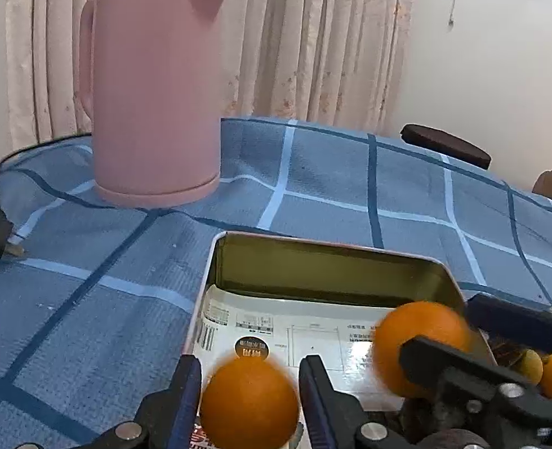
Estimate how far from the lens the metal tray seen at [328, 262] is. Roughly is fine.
22 centimetres
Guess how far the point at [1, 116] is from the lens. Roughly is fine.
62 centimetres
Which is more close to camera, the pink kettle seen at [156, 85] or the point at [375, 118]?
the pink kettle seen at [156, 85]
